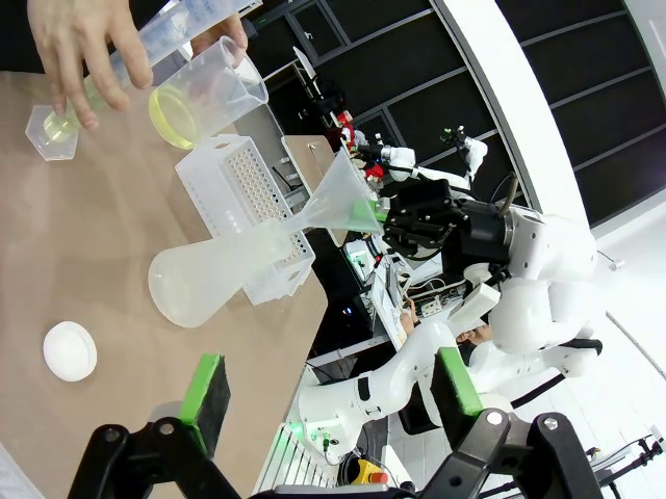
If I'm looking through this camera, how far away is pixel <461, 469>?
7.7 centimetres
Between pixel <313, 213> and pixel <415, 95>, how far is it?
427.4 centimetres
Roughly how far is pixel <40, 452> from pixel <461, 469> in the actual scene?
30.4 centimetres
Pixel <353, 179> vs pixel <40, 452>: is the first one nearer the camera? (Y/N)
N
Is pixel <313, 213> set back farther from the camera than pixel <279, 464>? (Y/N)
N
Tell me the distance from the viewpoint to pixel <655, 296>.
279.7 centimetres
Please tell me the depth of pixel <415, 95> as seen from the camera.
409.8 centimetres
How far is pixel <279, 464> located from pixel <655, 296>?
399.5 centimetres
